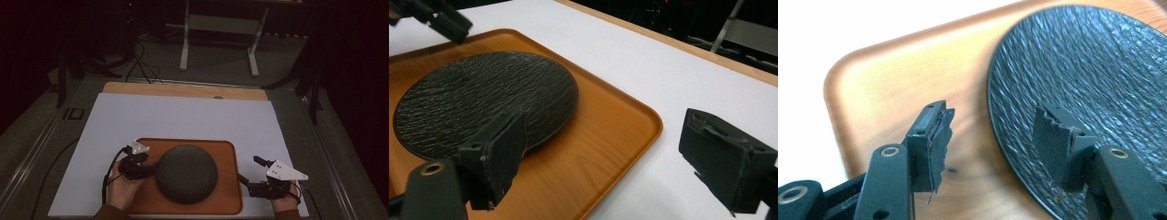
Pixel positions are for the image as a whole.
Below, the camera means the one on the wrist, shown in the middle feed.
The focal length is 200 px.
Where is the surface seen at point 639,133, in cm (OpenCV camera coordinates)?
(6.9, 2.9, 24.7)

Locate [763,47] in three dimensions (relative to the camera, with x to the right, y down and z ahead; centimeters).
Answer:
(126.3, -43.8, 138.7)

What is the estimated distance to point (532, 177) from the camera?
19.7 centimetres

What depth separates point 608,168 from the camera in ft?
0.69

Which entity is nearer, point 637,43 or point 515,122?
point 515,122

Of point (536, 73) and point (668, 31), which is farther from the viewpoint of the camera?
point (668, 31)

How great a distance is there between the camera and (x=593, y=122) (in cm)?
25.6

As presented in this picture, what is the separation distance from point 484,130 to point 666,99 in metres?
0.28

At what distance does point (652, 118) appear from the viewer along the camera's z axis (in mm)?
261

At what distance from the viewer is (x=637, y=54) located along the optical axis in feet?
1.32

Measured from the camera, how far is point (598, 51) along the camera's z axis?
40.1 centimetres

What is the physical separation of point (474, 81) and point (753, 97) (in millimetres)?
433

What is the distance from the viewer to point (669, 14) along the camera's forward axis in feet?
6.05

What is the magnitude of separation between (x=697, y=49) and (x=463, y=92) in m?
0.50

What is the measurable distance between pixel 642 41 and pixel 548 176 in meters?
0.38

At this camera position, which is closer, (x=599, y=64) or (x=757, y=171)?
(x=757, y=171)

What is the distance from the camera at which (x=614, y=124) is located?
0.26m

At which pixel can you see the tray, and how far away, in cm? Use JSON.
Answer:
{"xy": [605, 151], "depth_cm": 22.5}
